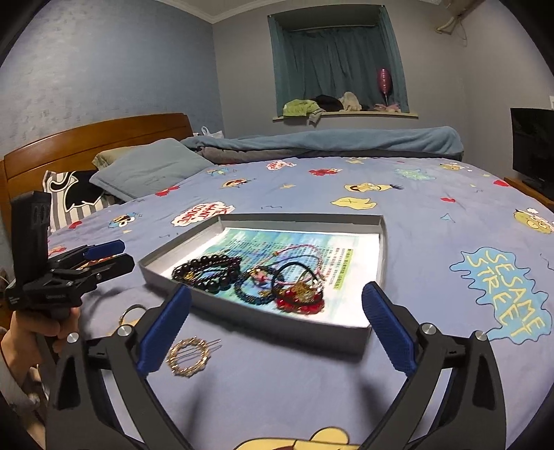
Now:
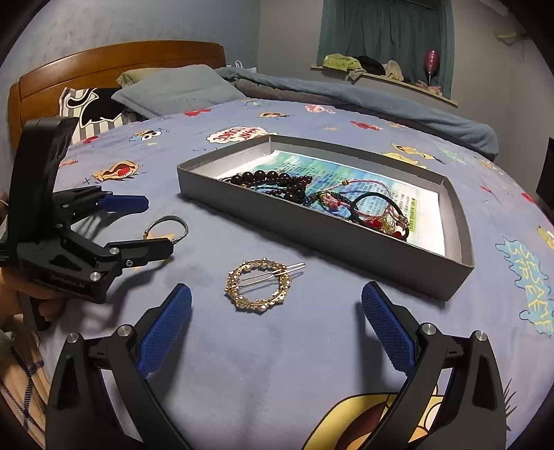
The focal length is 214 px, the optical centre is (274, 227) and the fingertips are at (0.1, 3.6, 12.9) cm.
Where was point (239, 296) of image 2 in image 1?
[175, 365]
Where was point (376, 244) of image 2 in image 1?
[280, 322]
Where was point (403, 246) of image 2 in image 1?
[301, 322]
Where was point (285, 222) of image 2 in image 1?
[213, 308]
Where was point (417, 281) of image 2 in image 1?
[324, 343]
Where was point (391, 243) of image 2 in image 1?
[292, 321]
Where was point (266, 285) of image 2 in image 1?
[194, 356]
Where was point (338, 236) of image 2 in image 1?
[250, 318]
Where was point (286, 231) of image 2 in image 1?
[215, 313]
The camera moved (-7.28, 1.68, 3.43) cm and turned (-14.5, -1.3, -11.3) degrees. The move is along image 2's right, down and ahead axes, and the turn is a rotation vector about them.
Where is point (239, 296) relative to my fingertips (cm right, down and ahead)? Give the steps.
In image 1: (175, 365)
Lens distortion: too large to triangulate
Depth ≈ 12.2 cm
Right of the camera ≈ -2.1 cm
Down from the camera ≈ 4.2 cm
From the fingertips = (right, down, depth) - fingertips = (-2.1, 4.2, 12.2) - (0.1, 3.6, 12.9) = (-2.2, 0.6, -0.7) cm
Between the fingers? maybe
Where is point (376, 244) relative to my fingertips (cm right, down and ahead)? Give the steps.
In image 1: (280, 322)
Lens distortion: too large to triangulate
Depth ≈ 12.3 cm
Right of the camera ≈ 6.4 cm
Down from the camera ≈ 1.1 cm
From the fingertips = (right, down, depth) - fingertips = (6.4, 1.1, 12.3) - (0.1, 3.6, 12.9) = (6.3, -2.5, -0.6) cm
Between the fingers? no
